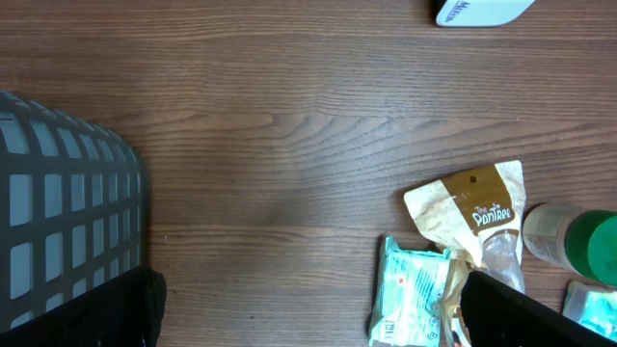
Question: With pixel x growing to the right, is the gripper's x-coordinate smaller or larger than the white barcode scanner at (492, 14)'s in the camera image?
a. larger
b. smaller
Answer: b. smaller

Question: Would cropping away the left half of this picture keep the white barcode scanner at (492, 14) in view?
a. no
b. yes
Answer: b. yes

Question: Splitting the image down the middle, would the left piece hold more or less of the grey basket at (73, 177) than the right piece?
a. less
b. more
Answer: b. more

